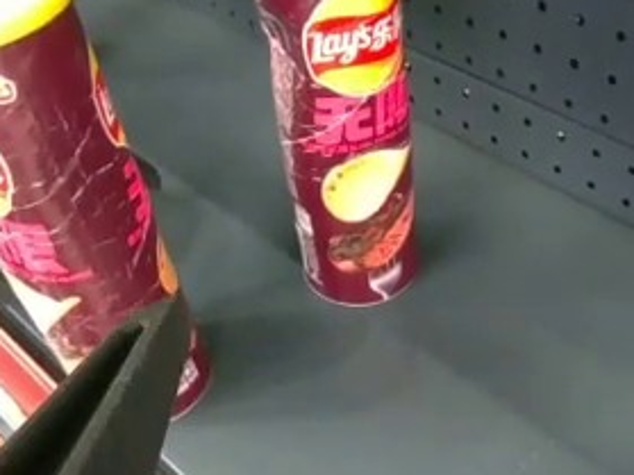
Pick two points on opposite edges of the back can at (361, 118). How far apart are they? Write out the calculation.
True size: about 5.8 cm
Edge pixels: (279, 124), (410, 116)
Size in the image = sqrt((410 - 279)^2 + (124 - 116)^2) = 131 px
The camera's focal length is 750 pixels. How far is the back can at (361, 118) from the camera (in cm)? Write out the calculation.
Distance from the camera = focal length * true size / size in the image = 750 * 5.8 / 131 = 33.2 cm
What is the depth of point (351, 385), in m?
0.373
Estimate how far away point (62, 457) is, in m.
0.088
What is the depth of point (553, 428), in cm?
35.4
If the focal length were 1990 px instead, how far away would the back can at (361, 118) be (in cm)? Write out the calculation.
Distance from the camera = focal length * true size / size in the image = 1990 * 5.8 / 131 = 88.1 cm
